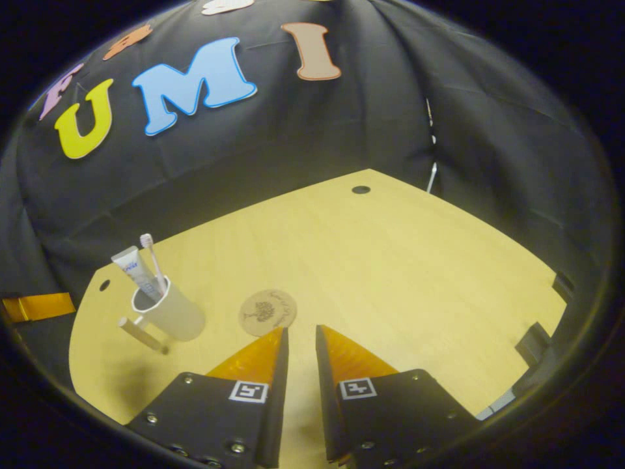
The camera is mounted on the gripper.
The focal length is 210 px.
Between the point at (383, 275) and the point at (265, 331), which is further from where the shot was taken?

point at (383, 275)

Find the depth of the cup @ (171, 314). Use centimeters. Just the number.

21.9

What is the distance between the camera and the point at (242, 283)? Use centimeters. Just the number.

36.0

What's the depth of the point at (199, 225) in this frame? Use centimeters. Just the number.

61.0

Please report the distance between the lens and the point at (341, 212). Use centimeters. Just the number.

50.9

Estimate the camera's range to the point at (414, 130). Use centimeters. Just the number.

60.1

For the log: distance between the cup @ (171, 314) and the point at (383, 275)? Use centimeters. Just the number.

32.8

